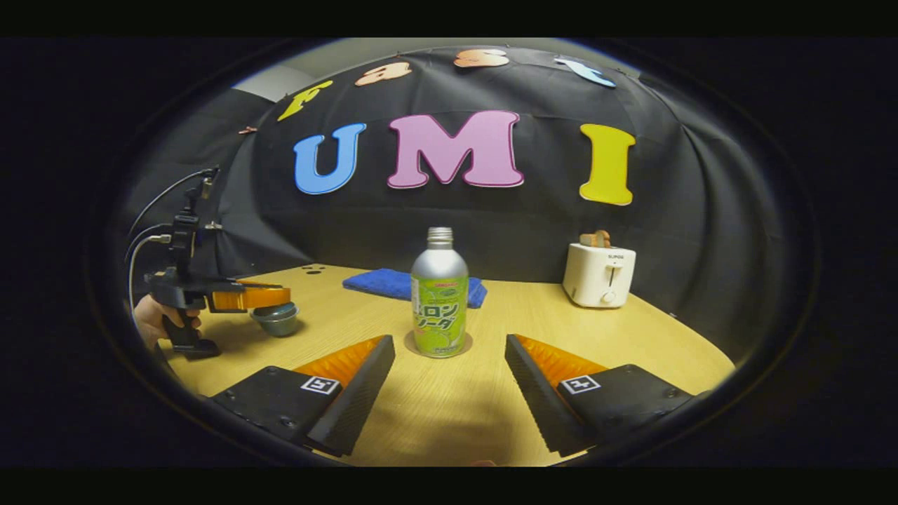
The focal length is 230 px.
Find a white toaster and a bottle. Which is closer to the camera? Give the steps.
White toaster: pixel (600, 267), depth ≈ 38.2 cm
Bottle: pixel (440, 267), depth ≈ 23.8 cm
Depths: 23.8 < 38.2
Closer to the camera: bottle
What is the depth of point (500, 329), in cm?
34.4
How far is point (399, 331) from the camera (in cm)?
33.2
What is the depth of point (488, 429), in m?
0.148
